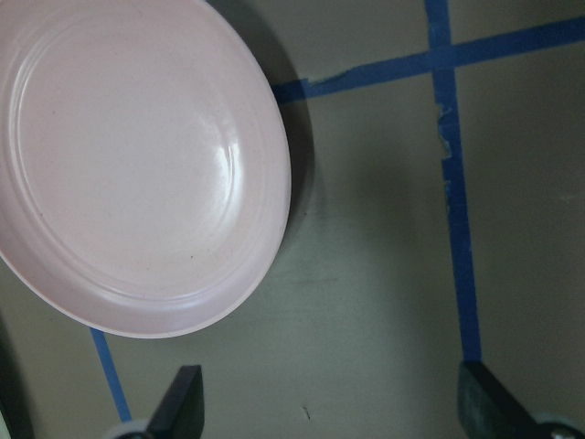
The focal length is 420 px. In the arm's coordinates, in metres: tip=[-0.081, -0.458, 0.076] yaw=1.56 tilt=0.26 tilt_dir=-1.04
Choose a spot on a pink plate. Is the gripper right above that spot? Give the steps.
Pink plate: at (144, 166)
Where the gripper would land: (351, 286)
Error right in the image ≈ -0.119 m
Error up in the image ≈ 0.068 m
Image right, in the arm's axes = (cos(yaw), sin(yaw)) = (cos(1.56), sin(1.56)) = (0.011, 1.000)
Image up, in the arm's axes = (-sin(yaw), cos(yaw)) = (-1.000, 0.011)
Move = error right × image right + error up × image up = -0.119 × (0.011, 1.000) + 0.068 × (-1.000, 0.011) = (-0.069, -0.118) m
Goal = tip + move = (-0.081, -0.458) + (-0.069, -0.118) = (-0.150, -0.576) m
Distance to move = √((-0.069)² + (-0.118)²) = 0.137 m
Lined up (within 0.02 m)? 0.137 ≥ 0.02, so no
